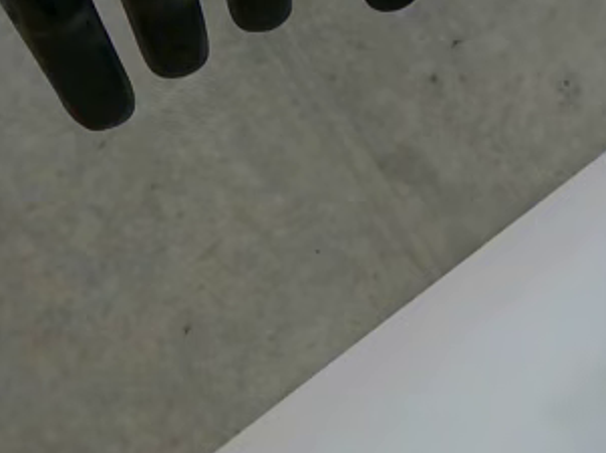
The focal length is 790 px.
the surface at (x=264, y=57) distance to camera (millimeters) = 696
closer one (the surface at (x=13, y=276), the surface at (x=594, y=349)) = surface at (x=594, y=349)
the surface at (x=602, y=321) z distance from camera (millimeters) = 422
the surface at (x=214, y=129) distance from viewpoint (millimeters) = 688
the surface at (x=578, y=33) depth (from camera) (millimeters) = 752
measured depth of the surface at (x=244, y=355) (millimeters) = 695
